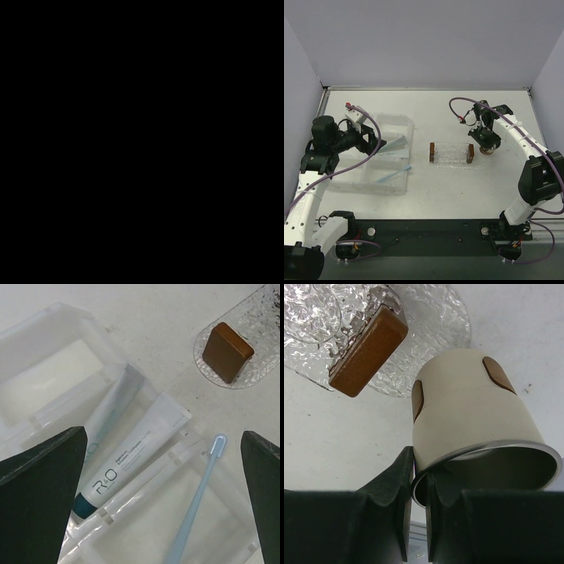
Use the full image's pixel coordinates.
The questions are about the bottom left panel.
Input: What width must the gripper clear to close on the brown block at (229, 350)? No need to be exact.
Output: Looks like 6 centimeters.
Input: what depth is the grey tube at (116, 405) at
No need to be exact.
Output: Its depth is about 36 centimeters.
